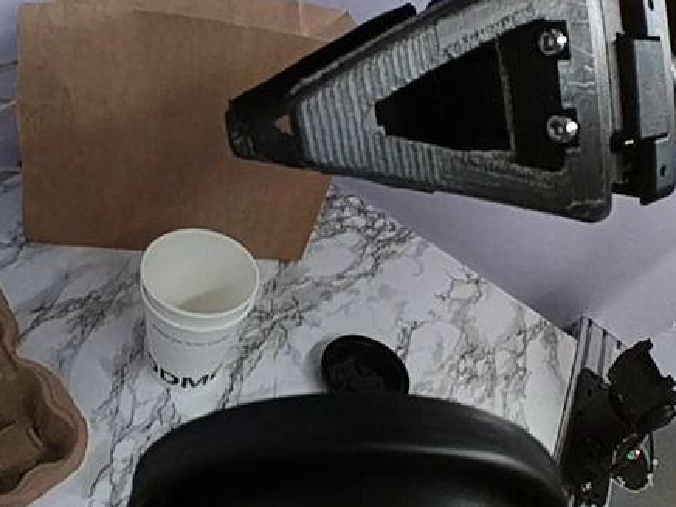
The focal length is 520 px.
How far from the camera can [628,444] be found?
1.647ft

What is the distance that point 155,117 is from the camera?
436 millimetres

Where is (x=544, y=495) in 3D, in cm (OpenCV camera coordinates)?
(3.3, 3.8, 7.2)

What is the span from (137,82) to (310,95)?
1.205ft

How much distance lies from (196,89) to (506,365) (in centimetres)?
45.3

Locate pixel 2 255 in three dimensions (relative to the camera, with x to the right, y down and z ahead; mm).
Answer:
(-348, -6, 469)

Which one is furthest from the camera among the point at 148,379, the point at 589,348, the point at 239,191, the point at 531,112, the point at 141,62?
the point at 589,348

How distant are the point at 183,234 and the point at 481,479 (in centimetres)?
36.0

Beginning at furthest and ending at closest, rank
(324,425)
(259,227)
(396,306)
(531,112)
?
1. (396,306)
2. (259,227)
3. (531,112)
4. (324,425)

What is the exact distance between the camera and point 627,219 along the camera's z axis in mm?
636

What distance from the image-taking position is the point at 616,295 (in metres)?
0.69

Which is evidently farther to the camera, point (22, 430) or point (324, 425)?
point (22, 430)

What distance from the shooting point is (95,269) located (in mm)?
499

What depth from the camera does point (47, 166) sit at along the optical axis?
0.44m

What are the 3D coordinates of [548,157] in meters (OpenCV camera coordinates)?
(0.051, -0.024, 0.120)

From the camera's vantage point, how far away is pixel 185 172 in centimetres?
48.3

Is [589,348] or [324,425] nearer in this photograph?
[324,425]

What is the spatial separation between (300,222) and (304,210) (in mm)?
17

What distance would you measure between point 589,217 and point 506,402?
48.0 cm

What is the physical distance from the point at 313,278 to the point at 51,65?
0.35 m

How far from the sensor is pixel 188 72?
0.41 meters

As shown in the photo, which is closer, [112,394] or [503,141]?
[503,141]

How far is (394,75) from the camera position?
0.344 ft
